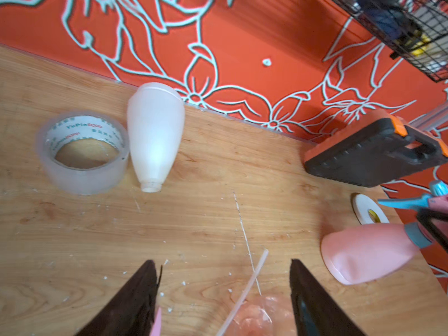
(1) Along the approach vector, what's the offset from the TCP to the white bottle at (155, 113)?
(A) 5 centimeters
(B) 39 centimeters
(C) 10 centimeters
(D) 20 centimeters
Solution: (D)
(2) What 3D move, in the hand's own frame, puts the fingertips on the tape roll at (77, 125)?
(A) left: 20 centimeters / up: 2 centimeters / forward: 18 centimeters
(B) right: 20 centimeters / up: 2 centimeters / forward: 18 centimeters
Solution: (A)
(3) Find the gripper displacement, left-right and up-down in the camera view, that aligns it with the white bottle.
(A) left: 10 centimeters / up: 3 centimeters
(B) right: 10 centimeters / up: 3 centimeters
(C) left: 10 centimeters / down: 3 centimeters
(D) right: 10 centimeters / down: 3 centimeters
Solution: (A)
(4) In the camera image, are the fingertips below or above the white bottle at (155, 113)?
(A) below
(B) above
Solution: (A)
